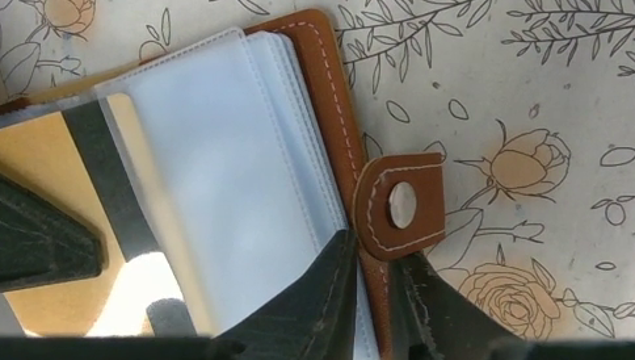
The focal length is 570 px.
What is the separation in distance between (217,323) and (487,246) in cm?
8.4

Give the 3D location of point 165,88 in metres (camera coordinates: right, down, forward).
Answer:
(-0.040, -0.025, 0.157)

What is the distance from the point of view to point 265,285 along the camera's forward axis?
16.4cm

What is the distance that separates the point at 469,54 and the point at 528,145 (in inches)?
1.04

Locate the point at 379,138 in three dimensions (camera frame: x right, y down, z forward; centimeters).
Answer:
(1.7, -1.1, 14.9)

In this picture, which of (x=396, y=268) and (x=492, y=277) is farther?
(x=492, y=277)

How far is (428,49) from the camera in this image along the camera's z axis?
139 mm

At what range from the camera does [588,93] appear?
127 millimetres

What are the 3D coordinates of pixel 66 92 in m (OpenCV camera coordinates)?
(-0.077, -0.027, 0.184)

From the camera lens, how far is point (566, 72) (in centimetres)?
12.8

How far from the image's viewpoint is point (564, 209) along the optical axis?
0.442 ft

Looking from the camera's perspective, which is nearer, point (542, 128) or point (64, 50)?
point (542, 128)

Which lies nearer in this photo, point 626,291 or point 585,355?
point 585,355

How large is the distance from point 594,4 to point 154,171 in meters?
0.12

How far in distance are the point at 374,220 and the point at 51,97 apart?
0.389 ft

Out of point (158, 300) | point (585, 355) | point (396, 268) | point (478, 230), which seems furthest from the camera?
point (158, 300)

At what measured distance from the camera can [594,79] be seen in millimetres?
126

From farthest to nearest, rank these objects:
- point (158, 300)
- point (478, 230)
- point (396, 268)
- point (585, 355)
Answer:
point (158, 300), point (478, 230), point (396, 268), point (585, 355)

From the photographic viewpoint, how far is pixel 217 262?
168 millimetres

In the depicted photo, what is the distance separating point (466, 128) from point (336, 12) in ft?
0.15

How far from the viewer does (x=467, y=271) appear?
14.7cm

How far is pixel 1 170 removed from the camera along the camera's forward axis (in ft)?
0.55
